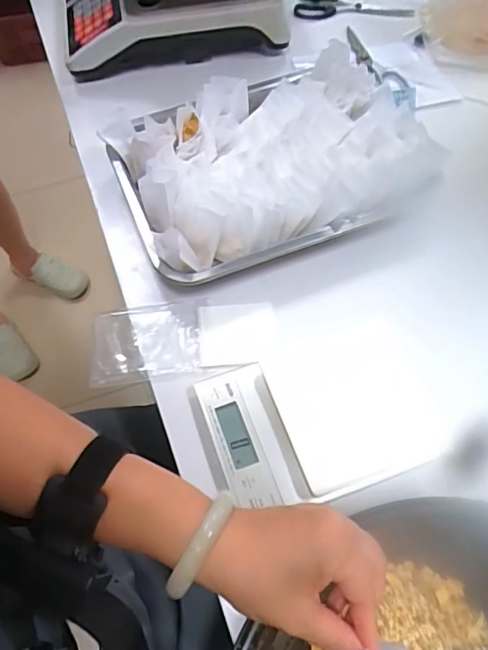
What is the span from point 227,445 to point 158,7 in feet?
1.85

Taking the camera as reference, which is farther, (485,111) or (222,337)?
(485,111)

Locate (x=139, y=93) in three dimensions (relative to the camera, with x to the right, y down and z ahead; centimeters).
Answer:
(-16.0, -35.4, 79.5)

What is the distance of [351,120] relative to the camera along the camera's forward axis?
0.62 meters

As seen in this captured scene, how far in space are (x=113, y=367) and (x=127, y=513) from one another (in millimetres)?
263

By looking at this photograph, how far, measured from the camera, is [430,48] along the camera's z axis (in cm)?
73.9

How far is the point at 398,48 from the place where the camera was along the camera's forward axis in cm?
76.5

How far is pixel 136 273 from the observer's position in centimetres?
60.1

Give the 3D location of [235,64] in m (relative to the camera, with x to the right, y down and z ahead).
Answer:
(-0.013, -0.401, 0.799)

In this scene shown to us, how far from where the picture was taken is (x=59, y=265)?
1559 mm

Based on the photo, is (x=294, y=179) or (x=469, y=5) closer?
(x=294, y=179)

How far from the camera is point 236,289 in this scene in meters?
0.58

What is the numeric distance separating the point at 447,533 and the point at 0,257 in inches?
60.59

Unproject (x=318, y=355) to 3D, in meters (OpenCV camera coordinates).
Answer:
(0.079, 0.032, 0.550)

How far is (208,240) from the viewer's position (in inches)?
22.61

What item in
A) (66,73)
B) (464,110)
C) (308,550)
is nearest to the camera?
(308,550)

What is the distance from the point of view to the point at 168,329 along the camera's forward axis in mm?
562

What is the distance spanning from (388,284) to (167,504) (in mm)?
380

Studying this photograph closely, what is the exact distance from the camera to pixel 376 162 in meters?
0.59

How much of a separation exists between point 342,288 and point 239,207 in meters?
0.15

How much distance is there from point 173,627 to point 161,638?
0.01 meters

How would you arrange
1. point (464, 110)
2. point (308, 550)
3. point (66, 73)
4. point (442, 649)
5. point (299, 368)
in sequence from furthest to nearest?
point (66, 73), point (464, 110), point (299, 368), point (442, 649), point (308, 550)
